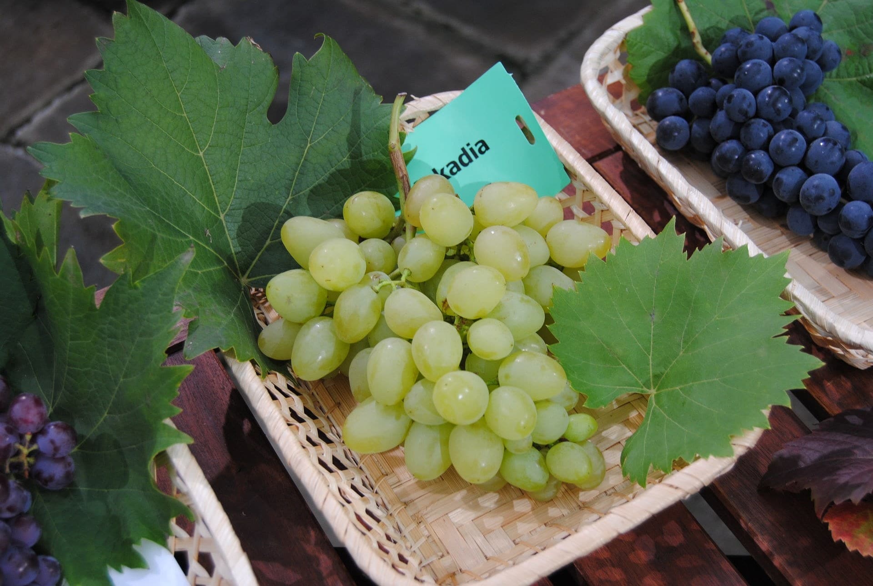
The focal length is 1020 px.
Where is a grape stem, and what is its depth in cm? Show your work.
Position in the image: (400, 160)
Edge pixels: (398, 93), (407, 240)
Span in pixels = √((407 − 398)² + (240 − 93)²) = 147 px
Real span ≈ 5.8 cm
Depth = focal length × real span / span in pixels = 1020 × 5.8 / 147 = 40.2 cm
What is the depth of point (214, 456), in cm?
40.2
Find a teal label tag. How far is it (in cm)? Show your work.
Position in the image: (487, 140)
Edge pixels: (412, 131), (554, 150)
Span in pixels = √((554 − 412)² + (150 − 131)²) = 143 px
Real span ≈ 6.2 cm
Depth = focal length × real span / span in pixels = 1020 × 6.2 / 143 = 44.2 cm
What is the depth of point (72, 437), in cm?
33.8
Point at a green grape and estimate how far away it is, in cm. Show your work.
Position in the image: (576, 243)
Edge pixels: (547, 243), (611, 242)
Span in pixels = √((611 − 547)² + (243 − 242)²) = 64 px
Real span ≈ 2.5 cm
Depth = focal length × real span / span in pixels = 1020 × 2.5 / 64 = 39.8 cm
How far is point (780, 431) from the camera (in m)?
0.410
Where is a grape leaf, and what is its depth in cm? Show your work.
Position in the image: (680, 345)
Edge pixels: (552, 308), (800, 379)
Span in pixels = √((800 − 552)² + (379 − 308)²) = 258 px
Real span ≈ 9.6 cm
Depth = focal length × real span / span in pixels = 1020 × 9.6 / 258 = 38.0 cm
